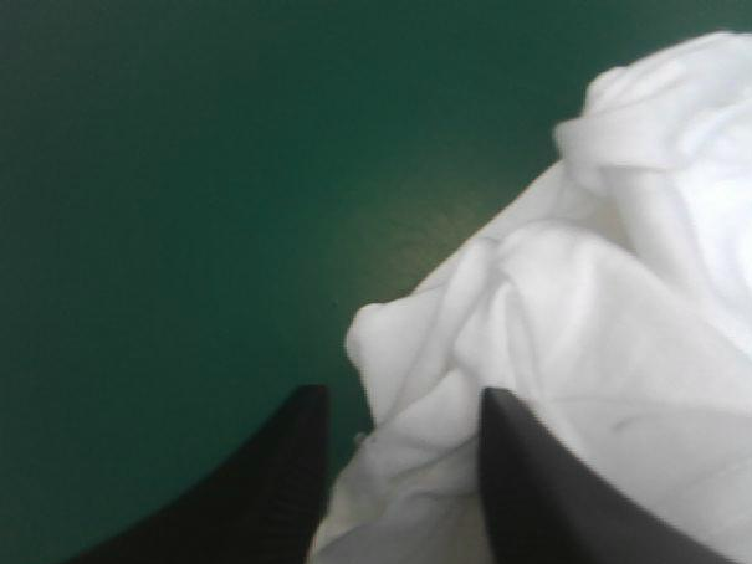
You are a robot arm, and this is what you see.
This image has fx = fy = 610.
<question>Forward distance along the gripper's pointing direction, fingertips to the white cloth at (625, 297)? No need to be exact. Reply in plain English.</question>
<answer>1 centimeter forward.</answer>
<question>Gripper needs to go left or right to reach the white cloth at (625, 297)? Reply in plain English.</question>
<answer>Looks like right.</answer>
<question>In this wrist-cam shot, should you move up or down to point straight at the white cloth at (625, 297)? Reply in plain English.</question>
<answer>Shift up.</answer>
